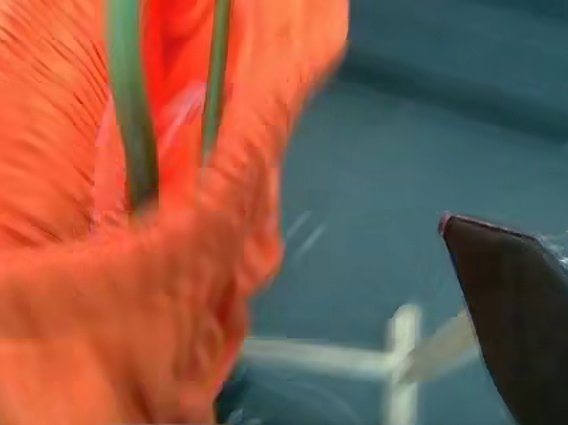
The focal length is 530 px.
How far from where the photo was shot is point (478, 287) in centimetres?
9.7

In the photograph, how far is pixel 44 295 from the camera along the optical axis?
6.0 cm

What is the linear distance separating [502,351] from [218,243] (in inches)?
2.04

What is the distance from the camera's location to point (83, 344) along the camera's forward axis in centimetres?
6.1

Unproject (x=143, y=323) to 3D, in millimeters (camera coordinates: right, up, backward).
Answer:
(-17, -14, -64)

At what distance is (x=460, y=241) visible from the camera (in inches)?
4.04

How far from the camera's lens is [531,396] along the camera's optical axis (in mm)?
84

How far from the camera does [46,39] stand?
0.08m

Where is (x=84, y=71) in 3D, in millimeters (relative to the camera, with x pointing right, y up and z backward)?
(-34, 24, -86)

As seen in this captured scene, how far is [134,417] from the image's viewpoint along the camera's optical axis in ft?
0.21

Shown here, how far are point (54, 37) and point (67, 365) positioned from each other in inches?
2.14

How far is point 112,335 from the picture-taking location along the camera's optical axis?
62mm

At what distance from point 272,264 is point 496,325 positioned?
0.04 meters

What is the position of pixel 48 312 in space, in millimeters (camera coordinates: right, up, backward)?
(-27, -12, -60)

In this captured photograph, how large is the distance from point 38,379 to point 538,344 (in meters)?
0.07

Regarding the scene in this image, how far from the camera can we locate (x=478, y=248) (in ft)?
0.32
